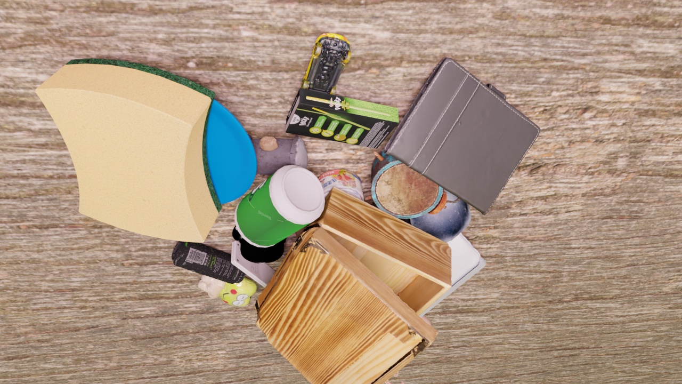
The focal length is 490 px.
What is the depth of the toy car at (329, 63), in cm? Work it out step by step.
Edge pixels: (338, 34), (319, 90)
True size ≈ 8.2 cm
Size in pixels = √((338 - 319)² + (90 - 34)²) = 59 px
Depth = focal length · true size / size in pixels = 490 · 8.2 / 59 = 68.1 cm
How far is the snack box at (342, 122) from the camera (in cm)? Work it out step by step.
Edge pixels: (290, 110), (395, 128)
True size ≈ 15.7 cm
Size in pixels = √((395 - 290)² + (128 - 110)²) = 107 px
Depth = focal length · true size / size in pixels = 490 · 15.7 / 107 = 71.9 cm
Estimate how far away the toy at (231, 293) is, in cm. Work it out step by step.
Edge pixels: (197, 285), (257, 289)
True size ≈ 12.1 cm
Size in pixels = √((257 - 197)² + (289 - 285)²) = 60 px
Depth = focal length · true size / size in pixels = 490 · 12.1 / 60 = 98.8 cm
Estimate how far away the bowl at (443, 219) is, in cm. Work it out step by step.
Edge pixels: (426, 232), (463, 201)
True size ≈ 8.7 cm
Size in pixels = √((463 - 426)² + (232 - 201)²) = 48 px
Depth = focal length · true size / size in pixels = 490 · 8.7 / 48 = 88.8 cm
